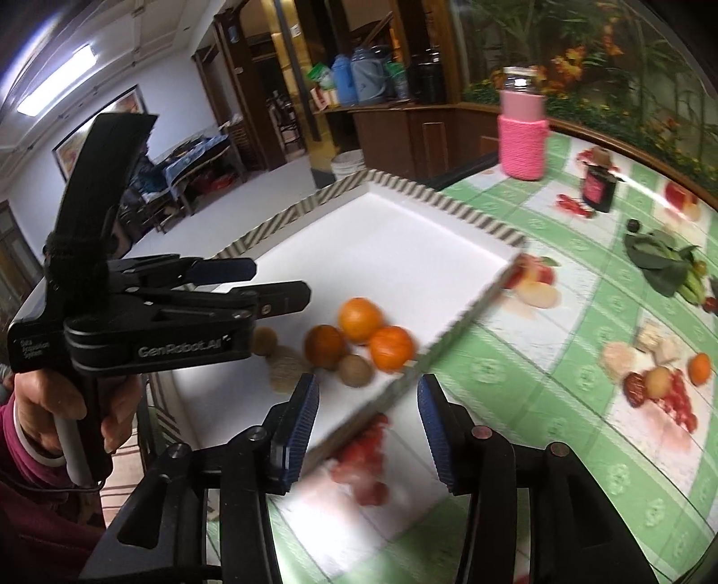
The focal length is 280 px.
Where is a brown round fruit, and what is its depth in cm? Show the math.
Location: (325, 345)
Opposite edges: (312, 364), (337, 329)
Size in pixels = sqrt((337 - 312)^2 + (364 - 329)^2) = 43 px
Physical size ≈ 3.0 cm
Depth = focal length * physical size / size in pixels = 280 * 3.0 / 43 = 19.5 cm
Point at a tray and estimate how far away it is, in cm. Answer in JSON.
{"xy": [377, 236], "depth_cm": 29.0}
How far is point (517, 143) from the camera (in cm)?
31.5
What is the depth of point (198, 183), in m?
3.079
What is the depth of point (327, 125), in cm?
167.1
